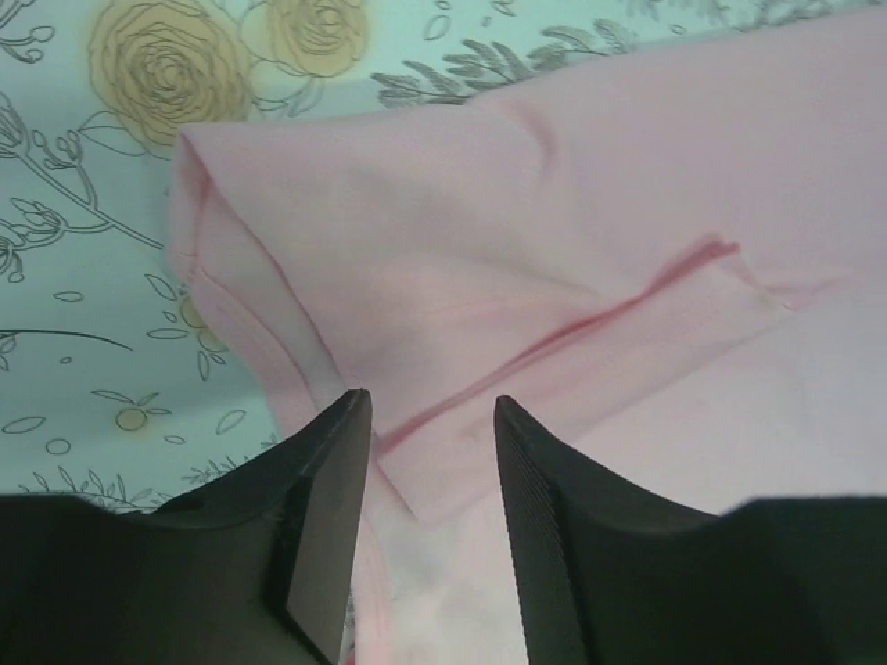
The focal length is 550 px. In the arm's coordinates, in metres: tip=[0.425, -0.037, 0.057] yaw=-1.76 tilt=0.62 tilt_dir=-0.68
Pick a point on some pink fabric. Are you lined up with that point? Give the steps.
Pink fabric: at (519, 243)
Going straight down, the gripper lands at: (390, 351)
Error right in the picture ≈ 0.043 m
Error up in the picture ≈ 0.036 m
Picture right, in the arm's axes = (cos(yaw), sin(yaw)) = (cos(-1.76), sin(-1.76)) = (-0.188, -0.982)
Picture up, in the arm's axes = (-sin(yaw), cos(yaw)) = (0.982, -0.188)
Move = error right · picture right + error up · picture up = 0.043 · (-0.188, -0.982) + 0.036 · (0.982, -0.188) = (0.027, -0.049) m
Target = tip + move = (0.425, -0.037) + (0.027, -0.049) = (0.452, -0.086) m
Length of the move = √(0.027² + (-0.049)²) = 0.056 m
Lined up (within 0.02 m)? 0.056 ≥ 0.02, so no
